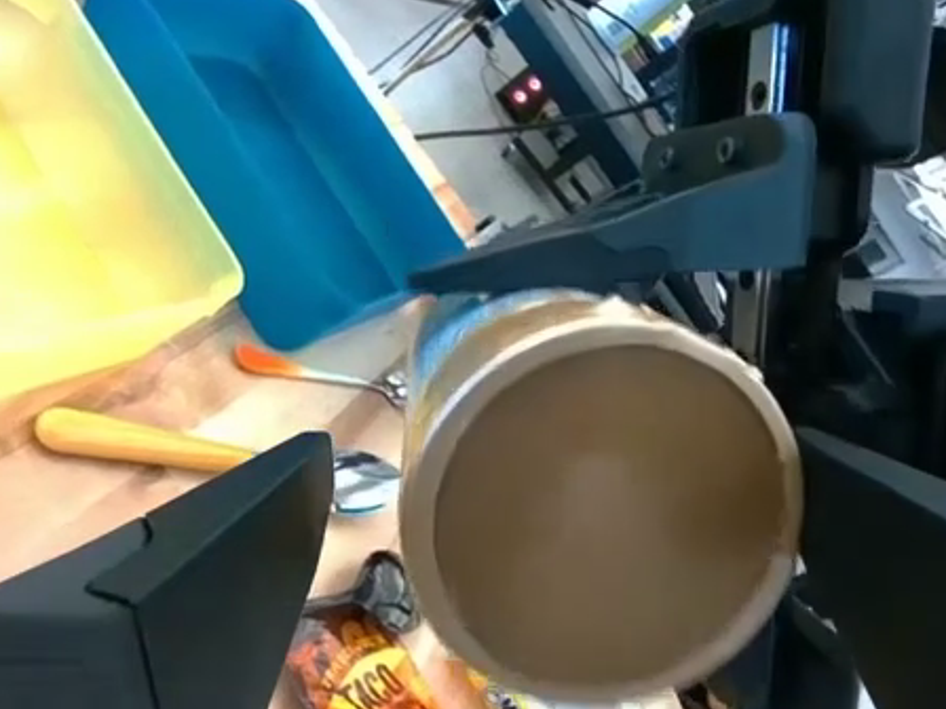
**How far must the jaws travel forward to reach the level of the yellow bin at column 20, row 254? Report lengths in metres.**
About 0.208 metres, forward only.

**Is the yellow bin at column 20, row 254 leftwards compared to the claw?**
yes

